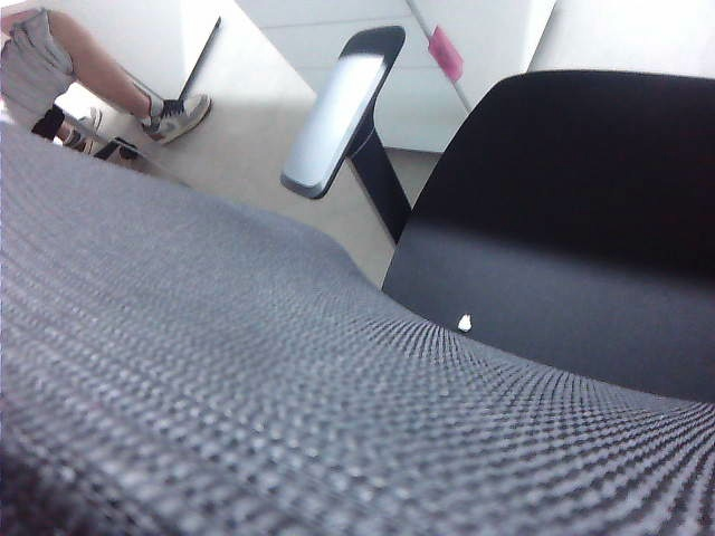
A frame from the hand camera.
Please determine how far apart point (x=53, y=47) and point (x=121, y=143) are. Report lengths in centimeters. Approx. 52.9 centimeters
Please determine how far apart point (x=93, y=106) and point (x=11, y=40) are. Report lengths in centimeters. Approx. 113.3 centimeters
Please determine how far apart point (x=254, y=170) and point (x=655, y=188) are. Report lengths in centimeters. Approx. 138.1 centimeters
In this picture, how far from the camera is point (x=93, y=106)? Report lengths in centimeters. Approx. 270.7 centimeters
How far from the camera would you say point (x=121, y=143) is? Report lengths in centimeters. Approx. 214.5 centimeters
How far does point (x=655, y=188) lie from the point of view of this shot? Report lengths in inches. Approx. 22.3 inches
